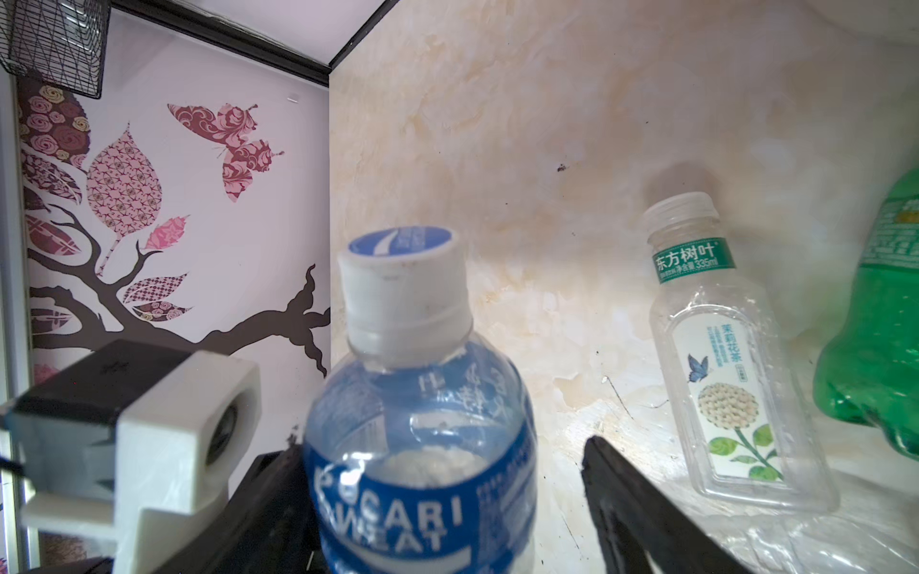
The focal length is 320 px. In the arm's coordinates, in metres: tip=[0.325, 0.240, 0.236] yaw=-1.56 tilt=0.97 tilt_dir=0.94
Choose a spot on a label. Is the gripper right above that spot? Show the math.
Label: at (719, 361)
Going straight down, the gripper lands at: (442, 456)
Offset right in the image: about 0.038 m
Offset up in the image: about 0.010 m
Image right, in the arm's axes = (cos(yaw), sin(yaw)) = (cos(-1.56), sin(-1.56)) = (0.011, -1.000)
Image up, in the arm's axes = (-sin(yaw), cos(yaw)) = (1.000, 0.011)
Move = offset right * image right + offset up * image up = 0.038 * (0.011, -1.000) + 0.010 * (1.000, 0.011) = (0.010, -0.038) m
Goal = tip + move = (0.325, 0.240) + (0.010, -0.038) = (0.335, 0.202) m
Length of the move = sqrt(0.010^2 + (-0.038)^2) = 0.039 m
Lined up (within 0.02 m)? 0.039 >= 0.02, so no
